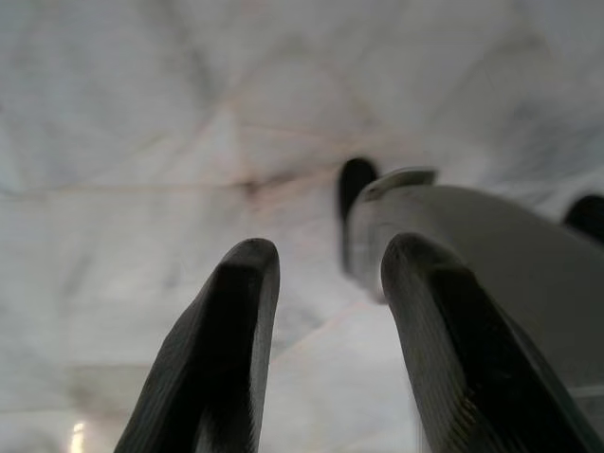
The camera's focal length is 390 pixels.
How far does the camera sit from the surface at (219, 127) in m?
Answer: about 0.613 m
How far is the surface at (224, 230) from where the picture was taken in m?
Answer: about 0.639 m
distance camera the surface at (291, 215)
[m]
Answer: about 0.625 m
Of the surface at (8, 330) and the surface at (313, 317), which one is farther from the camera?
Answer: the surface at (8, 330)
What is the depth value of the surface at (226, 137) in m?
Answer: about 0.615 m
camera to the surface at (211, 99) distance pls
[m]
Answer: about 0.608 m
